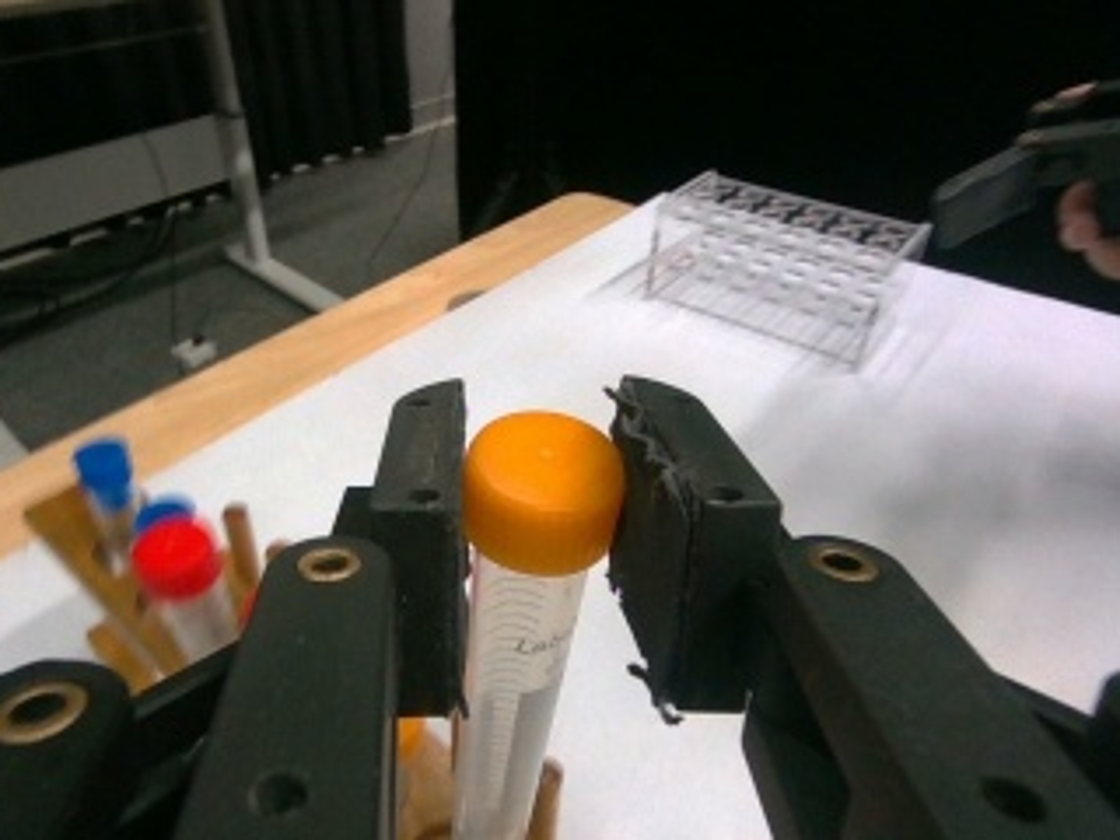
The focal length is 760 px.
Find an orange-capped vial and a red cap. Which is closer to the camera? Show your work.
Orange-capped vial: at (544, 463), depth ≈ 9.4 cm
Red cap: at (176, 554), depth ≈ 18.9 cm
Comparison: 9.4 < 18.9
Closer: orange-capped vial
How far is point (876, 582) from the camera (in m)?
0.07
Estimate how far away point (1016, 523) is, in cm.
37.3
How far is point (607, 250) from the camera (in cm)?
62.4
